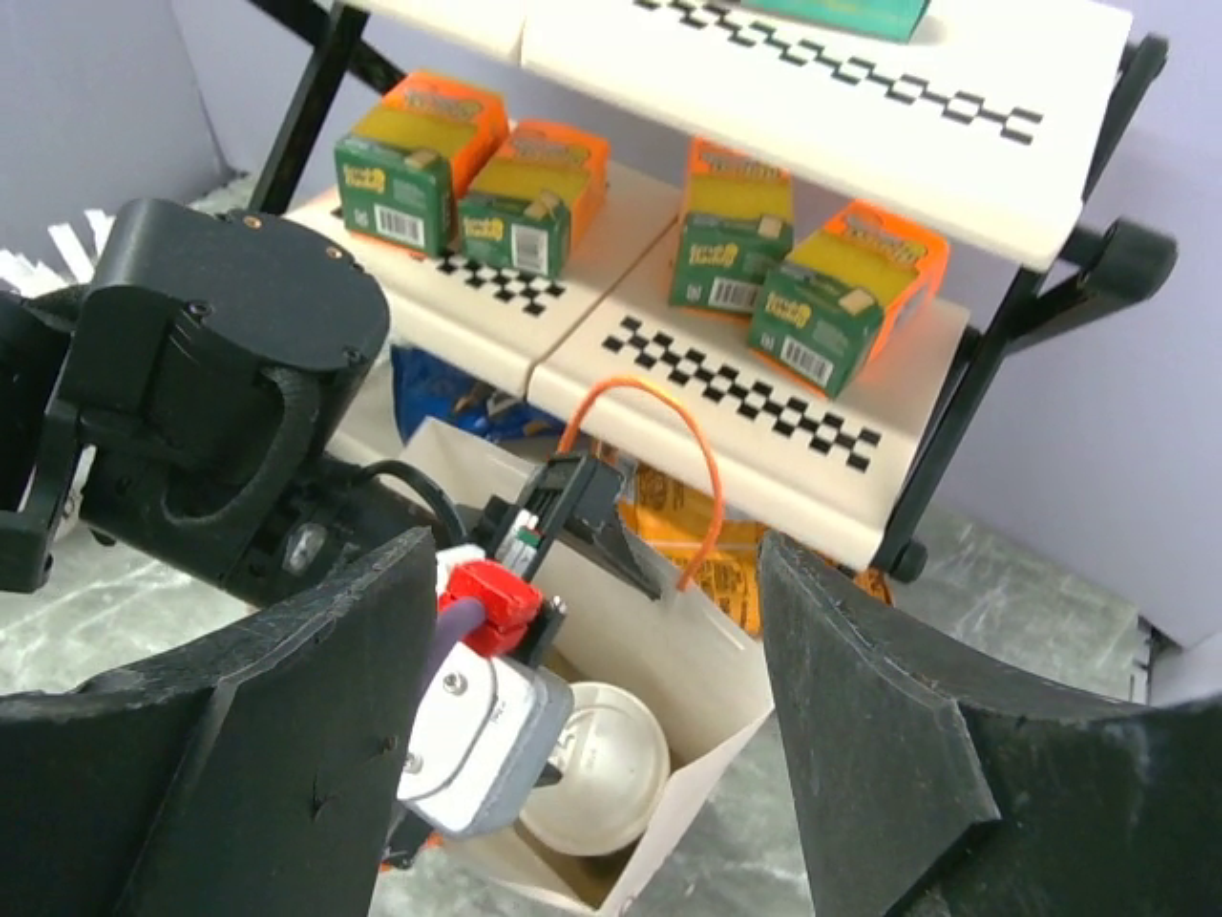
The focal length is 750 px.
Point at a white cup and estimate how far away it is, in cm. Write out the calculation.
Pixel: (613, 755)
Opposite edges: (571, 855), (635, 695)
Size in pixels = sqrt((635 - 571)^2 + (855 - 695)^2) = 172 px
Actual size: about 8.9 cm
Distance = focal length * actual size / size in pixels = 750 * 8.9 / 172 = 38.8 cm
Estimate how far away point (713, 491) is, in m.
0.444
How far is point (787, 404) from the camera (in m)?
0.480
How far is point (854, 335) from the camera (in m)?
0.441
